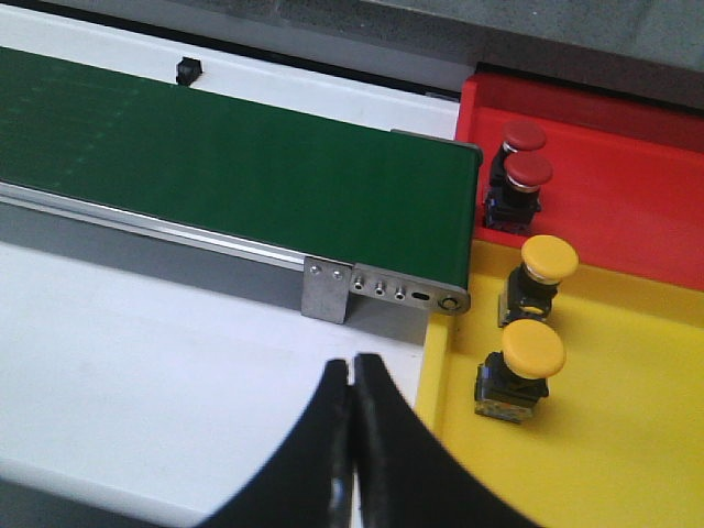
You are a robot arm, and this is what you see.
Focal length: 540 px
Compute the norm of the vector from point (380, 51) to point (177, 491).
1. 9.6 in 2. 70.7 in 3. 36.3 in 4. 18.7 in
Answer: 4. 18.7 in
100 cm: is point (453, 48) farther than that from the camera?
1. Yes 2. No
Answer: 2. No
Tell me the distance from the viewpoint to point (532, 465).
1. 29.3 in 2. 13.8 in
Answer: 2. 13.8 in
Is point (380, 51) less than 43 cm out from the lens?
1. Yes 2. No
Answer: 2. No
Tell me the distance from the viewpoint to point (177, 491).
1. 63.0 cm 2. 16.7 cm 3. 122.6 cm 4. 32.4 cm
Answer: 4. 32.4 cm
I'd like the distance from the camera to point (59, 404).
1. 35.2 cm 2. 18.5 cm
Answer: 1. 35.2 cm
